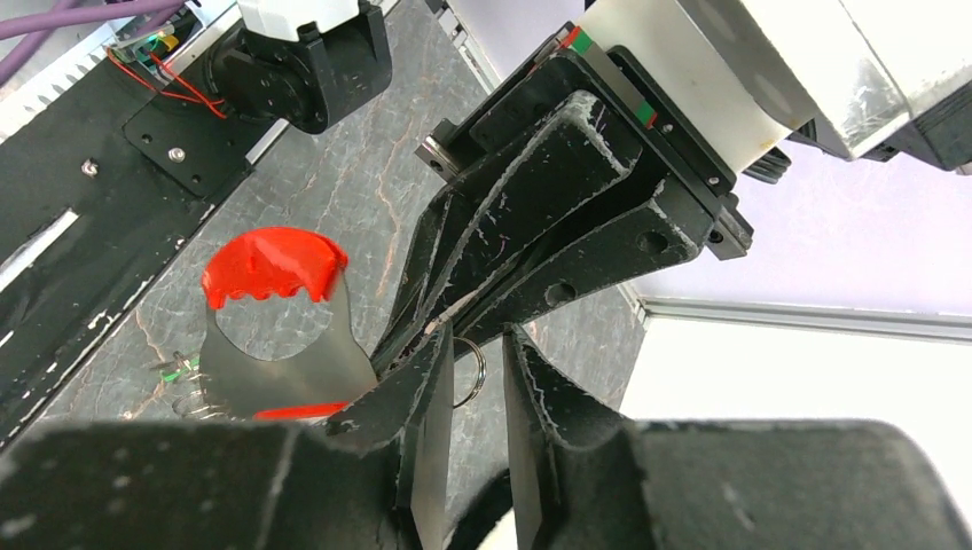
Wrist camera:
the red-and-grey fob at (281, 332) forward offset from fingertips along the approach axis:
15.3 cm.
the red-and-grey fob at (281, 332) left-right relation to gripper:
Left.
